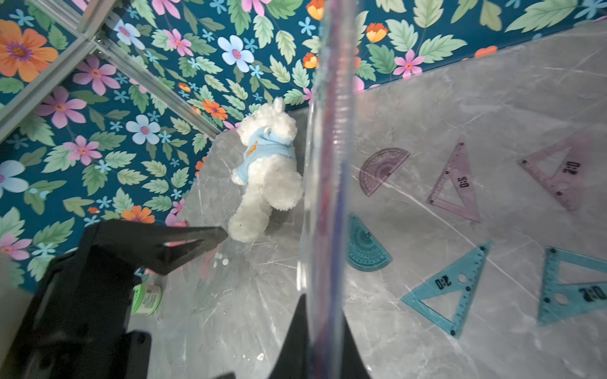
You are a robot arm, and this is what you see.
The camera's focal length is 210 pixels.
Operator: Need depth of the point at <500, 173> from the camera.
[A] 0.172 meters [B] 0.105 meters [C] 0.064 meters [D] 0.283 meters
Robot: [D]
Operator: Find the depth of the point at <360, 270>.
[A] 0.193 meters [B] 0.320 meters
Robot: [B]
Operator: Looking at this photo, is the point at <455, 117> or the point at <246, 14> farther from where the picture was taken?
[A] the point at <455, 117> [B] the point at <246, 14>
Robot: [B]
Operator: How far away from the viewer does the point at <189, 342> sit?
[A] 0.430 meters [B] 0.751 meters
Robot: [A]
